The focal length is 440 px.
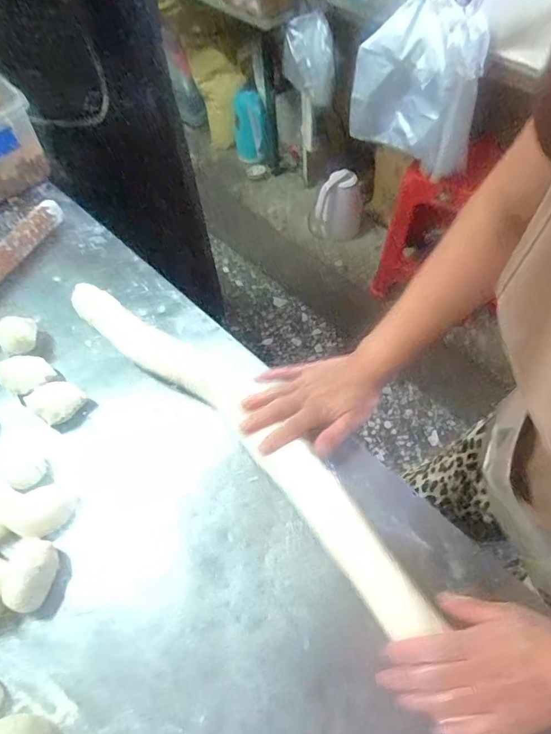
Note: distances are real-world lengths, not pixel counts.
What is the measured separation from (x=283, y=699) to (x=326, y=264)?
179.5 centimetres

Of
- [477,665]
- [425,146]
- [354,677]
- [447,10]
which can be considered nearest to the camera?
[477,665]

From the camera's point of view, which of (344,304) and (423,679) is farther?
(344,304)

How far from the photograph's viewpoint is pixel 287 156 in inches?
97.51

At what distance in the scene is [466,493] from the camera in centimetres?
60.9

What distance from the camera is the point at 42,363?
0.597m

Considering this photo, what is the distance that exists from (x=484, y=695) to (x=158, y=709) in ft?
0.899

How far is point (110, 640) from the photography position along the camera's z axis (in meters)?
0.393

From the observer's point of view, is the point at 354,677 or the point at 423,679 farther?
the point at 354,677

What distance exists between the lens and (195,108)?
2570 mm

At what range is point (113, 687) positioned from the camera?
1.209 ft

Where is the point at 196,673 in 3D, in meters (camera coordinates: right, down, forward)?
(-0.071, 0.276, 0.368)

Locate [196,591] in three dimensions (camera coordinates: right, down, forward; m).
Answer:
(-0.077, 0.222, 0.415)

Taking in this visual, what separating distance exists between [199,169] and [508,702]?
2478mm

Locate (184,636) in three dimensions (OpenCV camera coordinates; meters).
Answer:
(-0.084, 0.253, 0.389)

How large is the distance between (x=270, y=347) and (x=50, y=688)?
135.1 cm

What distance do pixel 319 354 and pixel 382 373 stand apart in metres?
1.183

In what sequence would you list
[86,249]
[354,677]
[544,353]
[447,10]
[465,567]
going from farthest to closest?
[447,10], [86,249], [465,567], [354,677], [544,353]

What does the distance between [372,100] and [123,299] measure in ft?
3.293

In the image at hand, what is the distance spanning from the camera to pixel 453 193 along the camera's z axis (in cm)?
152.9

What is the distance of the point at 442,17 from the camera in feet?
3.663

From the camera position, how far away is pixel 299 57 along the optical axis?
5.556 feet

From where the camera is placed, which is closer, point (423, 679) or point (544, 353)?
point (544, 353)
